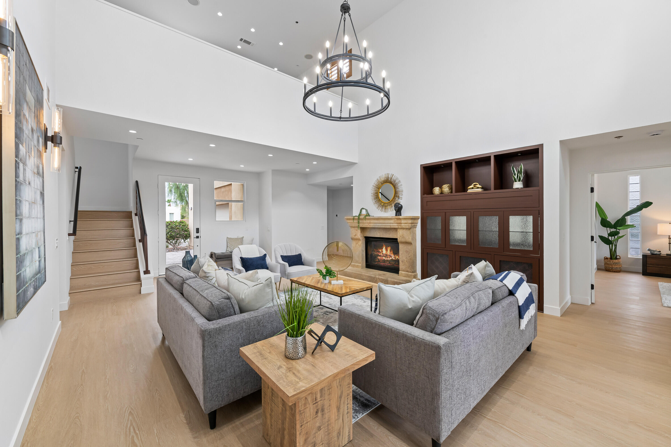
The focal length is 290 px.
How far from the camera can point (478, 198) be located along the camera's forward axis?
4.48m

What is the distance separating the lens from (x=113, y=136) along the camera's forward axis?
4.30 m

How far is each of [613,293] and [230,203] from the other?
779 centimetres

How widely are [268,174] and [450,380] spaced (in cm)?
658

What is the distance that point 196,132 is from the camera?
4.05 m

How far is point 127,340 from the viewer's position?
3.00m

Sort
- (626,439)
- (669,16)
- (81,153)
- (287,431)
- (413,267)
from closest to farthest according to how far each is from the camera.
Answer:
(287,431), (626,439), (669,16), (413,267), (81,153)

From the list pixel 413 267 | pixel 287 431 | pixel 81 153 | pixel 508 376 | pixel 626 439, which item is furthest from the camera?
pixel 81 153

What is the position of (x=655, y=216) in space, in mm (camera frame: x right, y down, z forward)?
(6789, -154, 6191)

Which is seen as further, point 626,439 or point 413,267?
point 413,267

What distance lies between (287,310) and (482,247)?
3.85 metres

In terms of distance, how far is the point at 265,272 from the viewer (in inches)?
176

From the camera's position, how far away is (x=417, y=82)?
532 cm

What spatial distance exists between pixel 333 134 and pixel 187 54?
2.80m

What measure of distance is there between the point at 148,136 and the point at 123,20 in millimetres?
1424

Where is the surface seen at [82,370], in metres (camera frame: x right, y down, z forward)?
(-2.10, 1.22, 2.42)

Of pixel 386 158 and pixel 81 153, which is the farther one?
pixel 81 153

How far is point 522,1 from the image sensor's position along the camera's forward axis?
402 centimetres

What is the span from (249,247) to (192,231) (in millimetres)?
2193

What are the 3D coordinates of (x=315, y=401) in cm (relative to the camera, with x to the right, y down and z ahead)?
(-10, 87, 143)

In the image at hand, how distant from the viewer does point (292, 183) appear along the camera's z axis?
303 inches

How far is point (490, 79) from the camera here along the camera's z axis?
4.38 metres

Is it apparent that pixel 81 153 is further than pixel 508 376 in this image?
Yes
